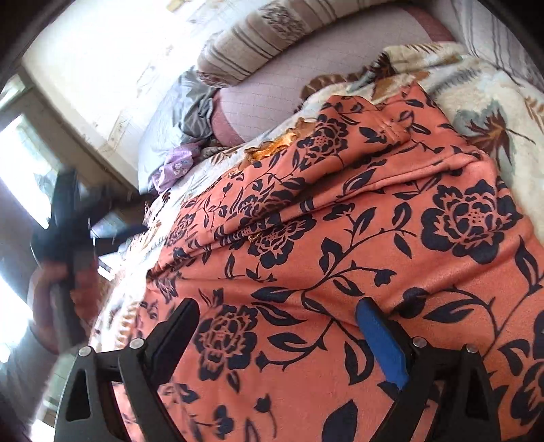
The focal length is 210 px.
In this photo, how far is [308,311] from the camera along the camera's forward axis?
124 millimetres

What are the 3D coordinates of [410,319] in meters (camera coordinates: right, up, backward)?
(0.070, -0.041, -0.086)

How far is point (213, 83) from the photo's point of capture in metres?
0.425

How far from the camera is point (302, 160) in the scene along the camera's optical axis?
0.226 meters

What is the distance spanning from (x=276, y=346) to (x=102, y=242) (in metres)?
0.296

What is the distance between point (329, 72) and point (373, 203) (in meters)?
0.422

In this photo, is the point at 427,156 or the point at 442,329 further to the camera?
the point at 427,156

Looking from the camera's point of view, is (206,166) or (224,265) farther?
(206,166)

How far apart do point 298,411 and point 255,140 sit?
535mm

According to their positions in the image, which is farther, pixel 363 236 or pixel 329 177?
pixel 329 177

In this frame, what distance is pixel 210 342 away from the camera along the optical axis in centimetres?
15.4

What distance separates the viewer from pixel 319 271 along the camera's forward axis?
0.458 feet

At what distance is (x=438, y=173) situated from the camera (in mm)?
119

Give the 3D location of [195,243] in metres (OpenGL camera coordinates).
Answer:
(-0.111, -0.006, -0.273)

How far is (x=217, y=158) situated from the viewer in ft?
1.873

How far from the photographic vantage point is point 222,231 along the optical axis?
0.253m

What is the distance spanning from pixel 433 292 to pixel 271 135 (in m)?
0.440

